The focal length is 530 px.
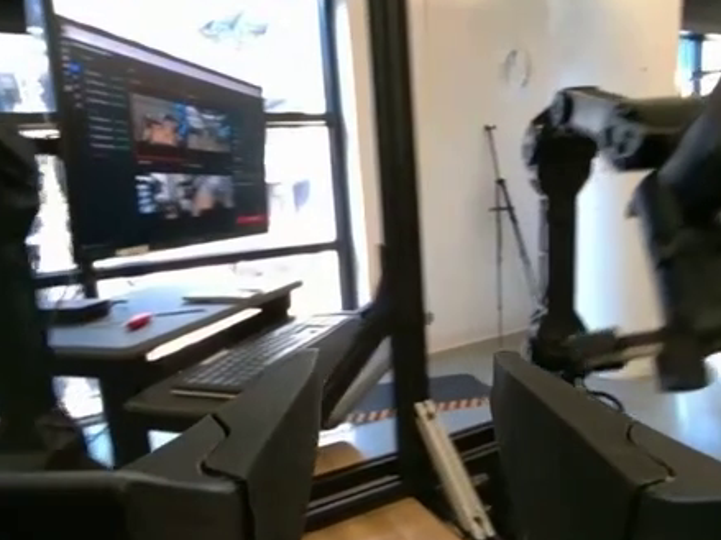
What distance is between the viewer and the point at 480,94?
140.52 inches

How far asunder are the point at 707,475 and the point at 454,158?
3.656m

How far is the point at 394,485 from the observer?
0.613 m

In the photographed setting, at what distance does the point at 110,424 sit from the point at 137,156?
0.451 metres

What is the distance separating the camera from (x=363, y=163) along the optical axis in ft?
11.434

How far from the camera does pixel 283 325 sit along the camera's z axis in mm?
1142

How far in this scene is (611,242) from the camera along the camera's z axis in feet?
9.949

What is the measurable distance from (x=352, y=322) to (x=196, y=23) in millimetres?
2761

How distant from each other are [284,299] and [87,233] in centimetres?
53.0

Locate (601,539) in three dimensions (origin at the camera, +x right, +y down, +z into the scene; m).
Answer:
(0.030, 0.033, 0.065)

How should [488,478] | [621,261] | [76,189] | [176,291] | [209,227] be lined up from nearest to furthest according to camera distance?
[488,478], [76,189], [209,227], [176,291], [621,261]

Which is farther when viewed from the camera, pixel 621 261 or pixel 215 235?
pixel 621 261

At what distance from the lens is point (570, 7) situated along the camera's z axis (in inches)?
121.58

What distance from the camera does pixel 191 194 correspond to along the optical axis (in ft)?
3.515

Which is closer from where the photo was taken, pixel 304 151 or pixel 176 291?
pixel 176 291

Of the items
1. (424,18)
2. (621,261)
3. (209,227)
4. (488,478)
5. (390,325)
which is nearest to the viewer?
(390,325)

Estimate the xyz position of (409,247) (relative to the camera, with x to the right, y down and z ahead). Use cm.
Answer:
(5.3, -2.4, 57.7)

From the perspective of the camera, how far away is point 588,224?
3.104m

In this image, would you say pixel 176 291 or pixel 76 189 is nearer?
pixel 76 189

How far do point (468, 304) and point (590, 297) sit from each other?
2.825 feet

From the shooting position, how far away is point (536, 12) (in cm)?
328.5

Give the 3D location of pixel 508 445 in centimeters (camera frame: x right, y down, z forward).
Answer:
(2.6, 3.1, 9.3)

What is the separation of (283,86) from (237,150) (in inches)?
94.72
